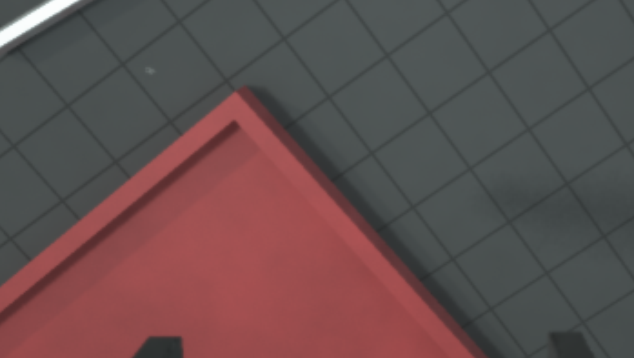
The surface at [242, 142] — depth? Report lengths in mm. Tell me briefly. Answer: I'd say 235mm.
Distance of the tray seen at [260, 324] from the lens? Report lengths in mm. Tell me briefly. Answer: Approximately 263mm.
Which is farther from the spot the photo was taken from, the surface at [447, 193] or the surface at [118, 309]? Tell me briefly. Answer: The surface at [118, 309] is more distant.
